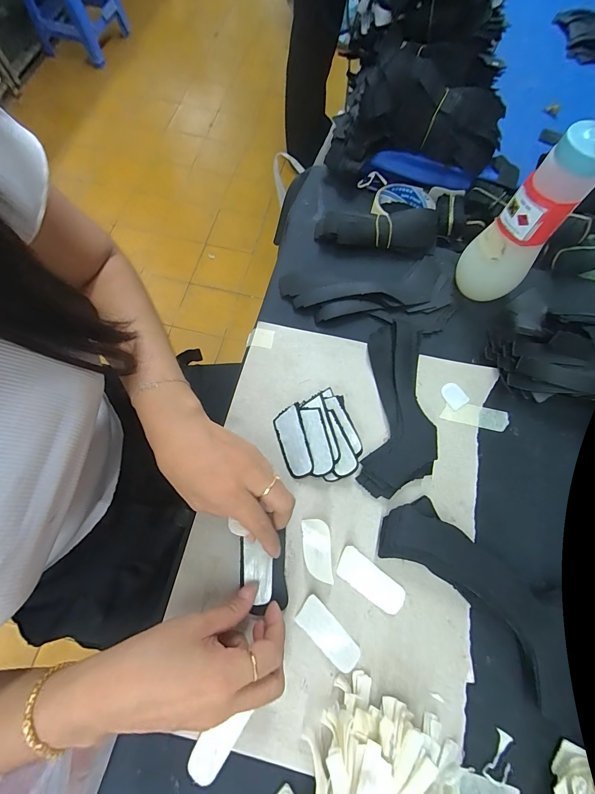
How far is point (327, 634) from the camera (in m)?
0.29
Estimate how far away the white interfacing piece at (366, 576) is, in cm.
31.0
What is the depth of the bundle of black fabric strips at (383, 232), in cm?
43.6
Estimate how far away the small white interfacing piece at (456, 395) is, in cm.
37.6
